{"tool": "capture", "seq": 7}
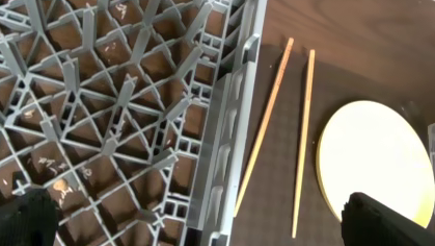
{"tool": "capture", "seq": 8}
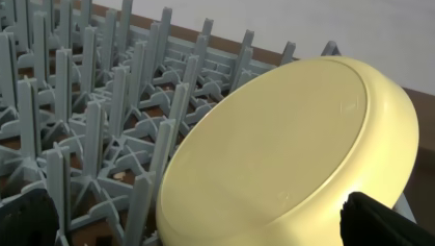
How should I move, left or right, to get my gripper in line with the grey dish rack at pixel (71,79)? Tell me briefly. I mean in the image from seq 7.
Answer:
The grey dish rack at pixel (71,79)? left.
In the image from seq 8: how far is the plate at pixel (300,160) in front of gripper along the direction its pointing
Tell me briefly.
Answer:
6.8 cm in the pointing direction.
